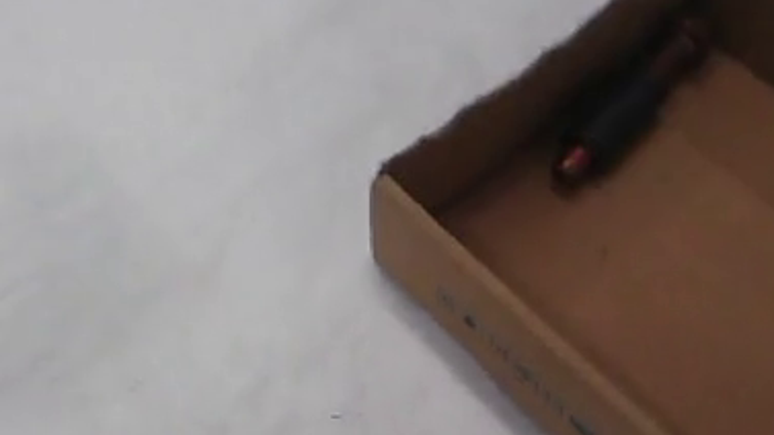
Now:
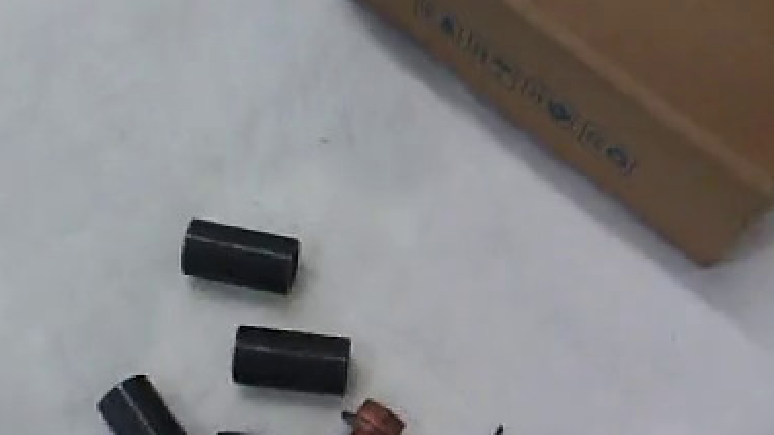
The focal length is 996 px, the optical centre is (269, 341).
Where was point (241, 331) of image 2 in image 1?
out of view
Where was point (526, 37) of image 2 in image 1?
[547, 357]
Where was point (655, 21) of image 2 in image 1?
[703, 325]
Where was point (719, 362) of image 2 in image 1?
out of view
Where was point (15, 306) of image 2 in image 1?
out of view
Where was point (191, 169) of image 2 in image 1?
[192, 432]
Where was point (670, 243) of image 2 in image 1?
out of view
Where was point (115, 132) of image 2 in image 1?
[120, 384]
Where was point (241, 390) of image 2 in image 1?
out of view
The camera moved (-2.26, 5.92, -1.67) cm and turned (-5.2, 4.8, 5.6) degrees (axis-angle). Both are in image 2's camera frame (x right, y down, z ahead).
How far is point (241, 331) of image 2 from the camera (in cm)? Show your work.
In image 1: out of view, so can't triangulate
Depth by eye ≈ 29.3 cm
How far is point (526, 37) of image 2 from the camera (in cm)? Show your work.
In image 1: (547, 357)
Lens distortion: small
Without the rotation = (547, 357) rotated by (5.2, -4.8, -5.6) degrees = (456, 244)
Disparity in y = 244 − 37 = 207 px
Pixels from centre = 244 − 341 = -97 px
Depth = (focal length × move down − pixels from centre × move ahead) ÷ disparity = (996 × 5.92 − (-97) × (-1.67)) ÷ 207 = (5896.32 − 161.99) ÷ 207 = 5734.33 ÷ 207 = 27.7 cm
